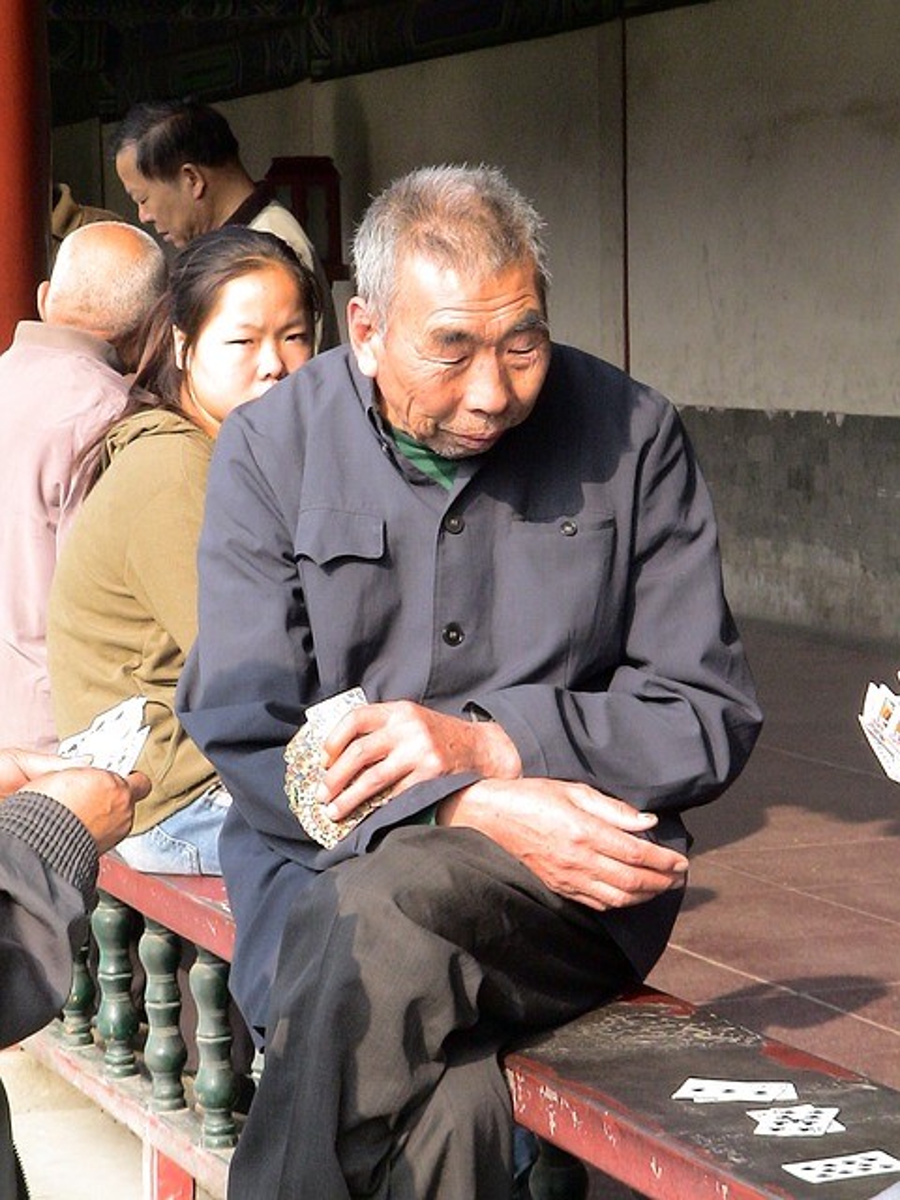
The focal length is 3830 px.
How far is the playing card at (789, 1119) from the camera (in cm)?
402.7
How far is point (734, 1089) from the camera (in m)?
4.217
